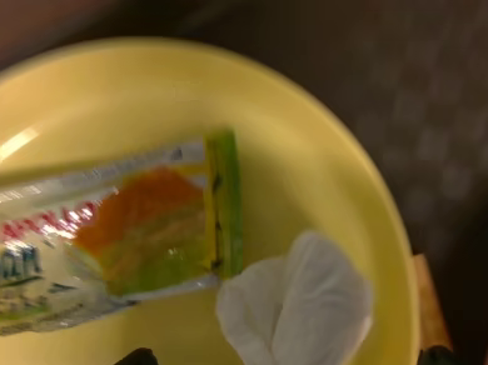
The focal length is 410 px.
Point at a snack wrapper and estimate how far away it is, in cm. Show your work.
Location: (28, 256)
Edges: (44, 178), (77, 322)
Apparent size = sqrt((77 - 44)**2 + (322 - 178)**2) = 148 px
Real size ~ 5.2 cm
Distance from the camera = focal length * real size / apparent size = 410 * 5.2 / 148 = 14.4 cm
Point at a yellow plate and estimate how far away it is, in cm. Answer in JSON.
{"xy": [105, 99], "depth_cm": 15.1}
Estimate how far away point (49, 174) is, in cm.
15.2
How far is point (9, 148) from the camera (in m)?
0.147
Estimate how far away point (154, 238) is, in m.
0.144
